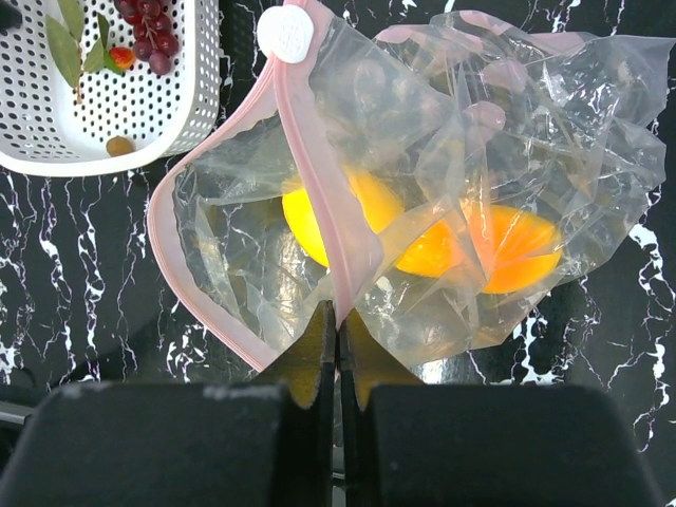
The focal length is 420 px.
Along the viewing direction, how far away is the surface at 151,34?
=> 40.1 centimetres
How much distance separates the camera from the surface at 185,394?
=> 3.4 centimetres
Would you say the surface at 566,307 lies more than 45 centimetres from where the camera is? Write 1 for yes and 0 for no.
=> 0
